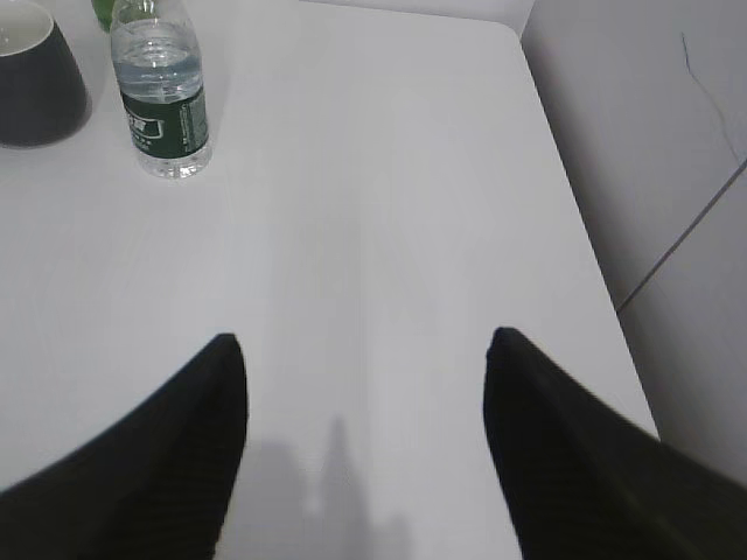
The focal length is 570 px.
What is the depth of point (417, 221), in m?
0.46
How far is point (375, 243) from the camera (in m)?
0.44
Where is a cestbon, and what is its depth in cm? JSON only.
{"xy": [161, 88], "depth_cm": 37.3}
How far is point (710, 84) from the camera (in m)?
0.41
